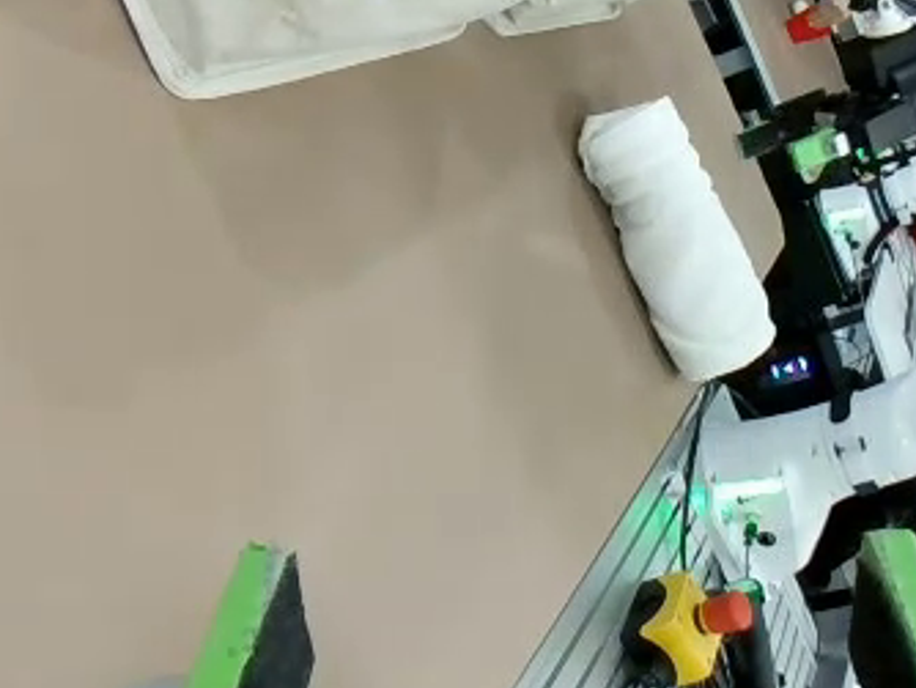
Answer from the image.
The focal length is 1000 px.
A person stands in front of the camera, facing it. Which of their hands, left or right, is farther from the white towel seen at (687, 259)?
right

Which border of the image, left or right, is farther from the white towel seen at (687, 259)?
left

